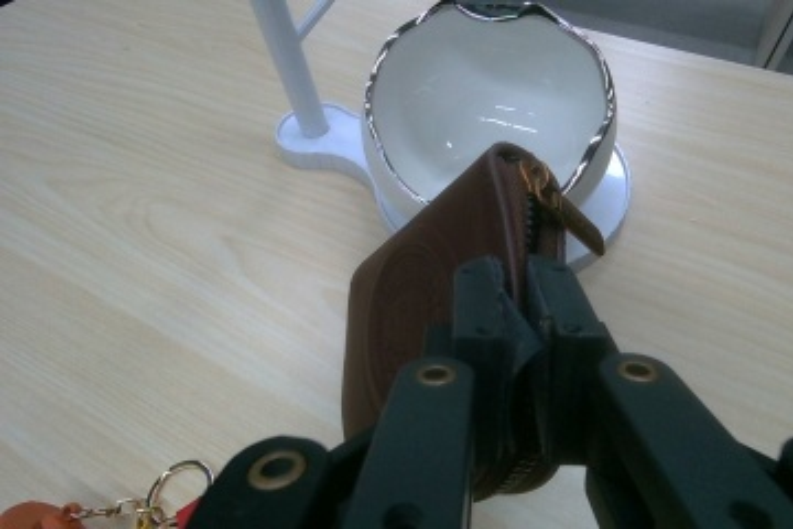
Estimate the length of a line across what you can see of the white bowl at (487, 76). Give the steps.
Real size ~ 12.2 cm
Opposite edges: (363, 123), (611, 87)
Apparent size = sqrt((611 - 363)**2 + (123 - 87)**2) = 251 px
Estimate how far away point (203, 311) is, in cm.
27.9
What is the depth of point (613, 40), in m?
0.431
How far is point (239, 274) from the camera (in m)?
0.294
